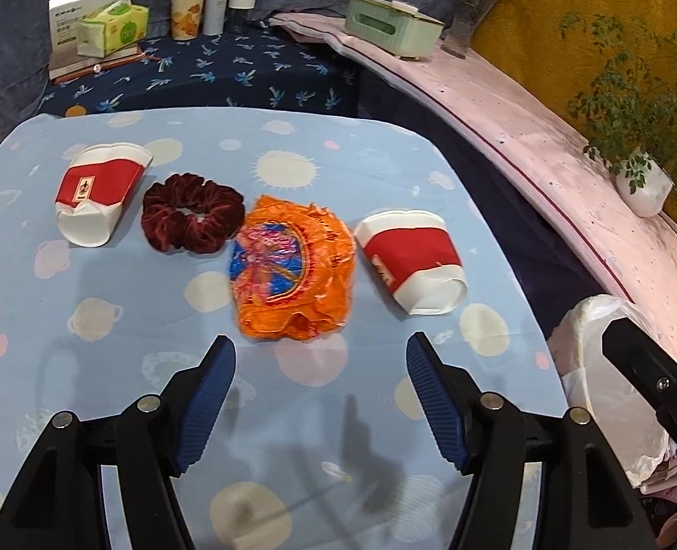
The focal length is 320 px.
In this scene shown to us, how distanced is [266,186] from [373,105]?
0.581 m

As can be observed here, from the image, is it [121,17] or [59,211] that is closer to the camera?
[59,211]

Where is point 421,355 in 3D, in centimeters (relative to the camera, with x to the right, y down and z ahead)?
(2.8, 2.7, 10.4)

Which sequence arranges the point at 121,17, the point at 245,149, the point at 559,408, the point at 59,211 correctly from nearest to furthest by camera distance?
the point at 59,211 < the point at 559,408 < the point at 245,149 < the point at 121,17

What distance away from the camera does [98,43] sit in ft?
1.208

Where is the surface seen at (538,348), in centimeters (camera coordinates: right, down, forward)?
(18.8, 7.2, 25.7)

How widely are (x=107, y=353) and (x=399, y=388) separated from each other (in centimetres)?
19.6

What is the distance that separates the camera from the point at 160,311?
0.194m

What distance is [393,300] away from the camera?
250 millimetres

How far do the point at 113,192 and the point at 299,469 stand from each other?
0.771 feet

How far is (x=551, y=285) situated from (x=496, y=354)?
0.447 meters

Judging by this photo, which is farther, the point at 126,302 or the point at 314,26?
the point at 314,26

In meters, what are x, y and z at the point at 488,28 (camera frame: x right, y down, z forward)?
(0.568, -0.877, 0.825)

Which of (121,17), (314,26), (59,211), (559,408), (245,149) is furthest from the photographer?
(314,26)

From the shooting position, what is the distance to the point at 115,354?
0.168 metres

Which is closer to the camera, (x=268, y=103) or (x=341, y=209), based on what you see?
(x=341, y=209)

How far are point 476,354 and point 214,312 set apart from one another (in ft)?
0.657

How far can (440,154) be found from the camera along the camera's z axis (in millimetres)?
427

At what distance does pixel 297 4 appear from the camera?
0.706 metres

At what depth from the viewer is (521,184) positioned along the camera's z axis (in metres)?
0.412

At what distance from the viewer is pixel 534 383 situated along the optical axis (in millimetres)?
234

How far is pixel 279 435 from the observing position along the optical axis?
172mm

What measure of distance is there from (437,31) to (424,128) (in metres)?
0.239
